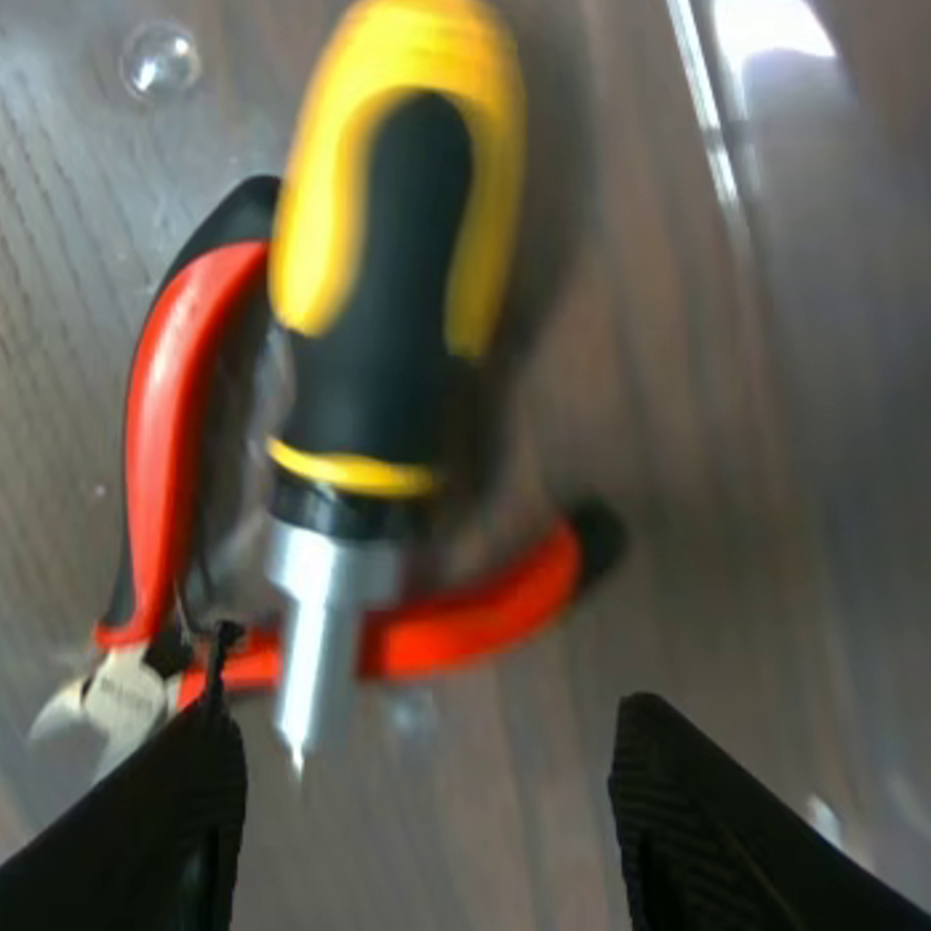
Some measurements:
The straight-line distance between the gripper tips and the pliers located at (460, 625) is 5.3 cm.
